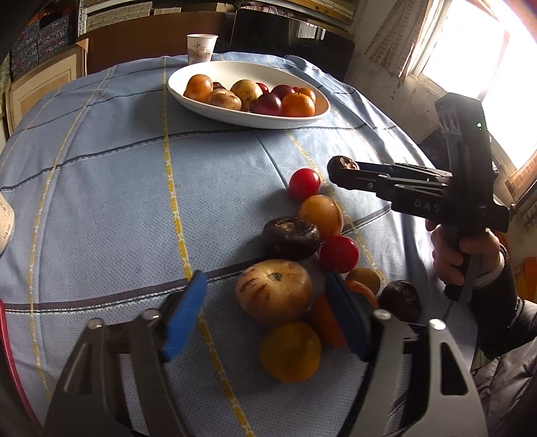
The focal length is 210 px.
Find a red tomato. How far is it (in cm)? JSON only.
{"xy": [304, 182], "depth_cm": 17.7}
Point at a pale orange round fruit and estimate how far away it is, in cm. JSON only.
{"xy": [289, 351], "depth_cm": 9.2}
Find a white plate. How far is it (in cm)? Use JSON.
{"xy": [224, 72], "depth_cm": 32.1}
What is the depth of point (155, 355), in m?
0.048
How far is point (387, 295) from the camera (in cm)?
14.3
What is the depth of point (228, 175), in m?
0.192
